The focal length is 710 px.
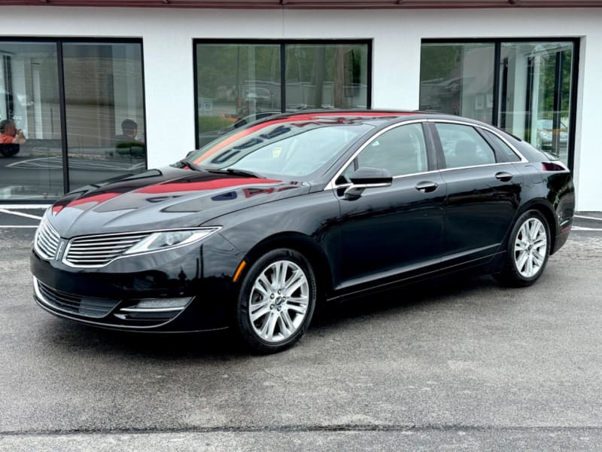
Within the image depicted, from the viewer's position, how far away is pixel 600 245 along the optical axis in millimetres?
8602

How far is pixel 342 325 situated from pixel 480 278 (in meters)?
2.21

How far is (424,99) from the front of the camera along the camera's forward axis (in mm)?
11562

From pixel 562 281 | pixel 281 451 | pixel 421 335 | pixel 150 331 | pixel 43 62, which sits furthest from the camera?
pixel 43 62

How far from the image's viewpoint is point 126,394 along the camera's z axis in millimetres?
4004

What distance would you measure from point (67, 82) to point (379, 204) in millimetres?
7795

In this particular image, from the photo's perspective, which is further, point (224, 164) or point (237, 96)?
point (237, 96)

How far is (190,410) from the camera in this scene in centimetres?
381

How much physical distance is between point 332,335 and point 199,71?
23.5 feet

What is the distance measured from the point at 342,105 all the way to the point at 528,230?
5.75 metres

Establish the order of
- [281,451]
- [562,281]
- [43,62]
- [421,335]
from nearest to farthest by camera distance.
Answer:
[281,451]
[421,335]
[562,281]
[43,62]

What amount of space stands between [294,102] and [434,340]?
23.6 feet

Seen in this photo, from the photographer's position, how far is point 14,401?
3887 mm

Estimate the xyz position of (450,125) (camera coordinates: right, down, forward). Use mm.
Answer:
(1269, -854, 6059)

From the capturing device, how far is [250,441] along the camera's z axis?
3.45 m

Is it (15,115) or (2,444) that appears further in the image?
(15,115)

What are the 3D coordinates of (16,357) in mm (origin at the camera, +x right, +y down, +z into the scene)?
(-1822, 842, 4574)

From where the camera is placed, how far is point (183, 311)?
168 inches

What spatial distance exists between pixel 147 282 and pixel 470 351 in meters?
2.20

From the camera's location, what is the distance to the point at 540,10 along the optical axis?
36.2 ft

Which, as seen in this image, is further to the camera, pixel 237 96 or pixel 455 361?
pixel 237 96

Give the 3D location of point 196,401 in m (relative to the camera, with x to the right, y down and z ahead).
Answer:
(-0.57, 0.96, 3.93)

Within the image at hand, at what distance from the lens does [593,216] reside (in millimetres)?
11047
